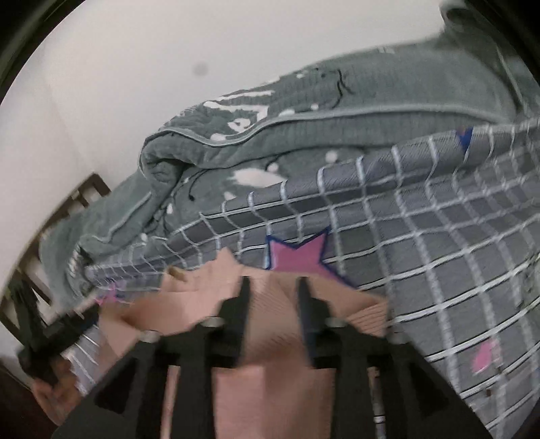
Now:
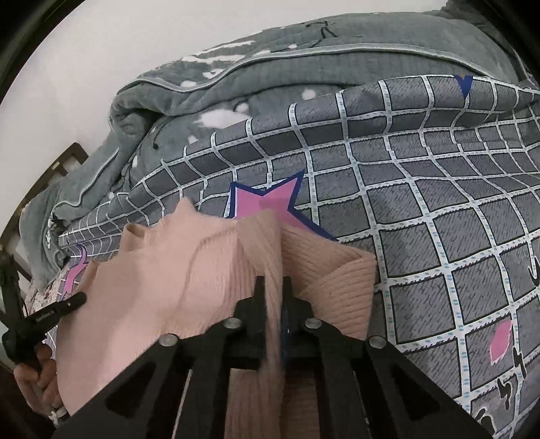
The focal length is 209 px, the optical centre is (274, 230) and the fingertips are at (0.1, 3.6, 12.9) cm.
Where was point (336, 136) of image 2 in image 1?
[356, 195]
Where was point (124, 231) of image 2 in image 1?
[164, 274]
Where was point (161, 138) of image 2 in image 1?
[196, 191]
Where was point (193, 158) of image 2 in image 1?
[232, 214]
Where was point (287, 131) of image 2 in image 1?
[316, 197]
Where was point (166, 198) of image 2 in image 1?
[203, 245]
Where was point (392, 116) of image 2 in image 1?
[402, 178]
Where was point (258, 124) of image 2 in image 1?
[291, 190]
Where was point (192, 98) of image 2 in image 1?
[224, 154]
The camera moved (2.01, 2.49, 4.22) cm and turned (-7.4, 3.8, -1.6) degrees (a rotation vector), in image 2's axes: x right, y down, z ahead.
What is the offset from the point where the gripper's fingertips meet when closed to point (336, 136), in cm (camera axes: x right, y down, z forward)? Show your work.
In image 1: (356, 195)
Lens distortion: too large to triangulate
Depth by eye ~ 17.5 cm
Right of the camera ~ 5.9 cm
Down from the camera ~ -8.8 cm
From the fingertips = (right, down, depth) - fingertips = (5.9, -8.8, 17.5) - (0.1, 3.6, 12.9) = (5.8, -12.4, 4.6) cm
Would closing now pinch that exact spot? no
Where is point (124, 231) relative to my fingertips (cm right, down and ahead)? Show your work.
In image 1: (164, 274)
Lens distortion: too large to triangulate
Depth by eye ~ 22.9 cm
Right of the camera ~ -20.3 cm
Down from the camera ~ 0.2 cm
From the fingertips = (right, down, depth) - fingertips = (-20.3, 0.2, 22.9) - (0.1, 3.6, 12.9) = (-20.4, -3.4, 10.0) cm
Would closing now pinch that exact spot? no
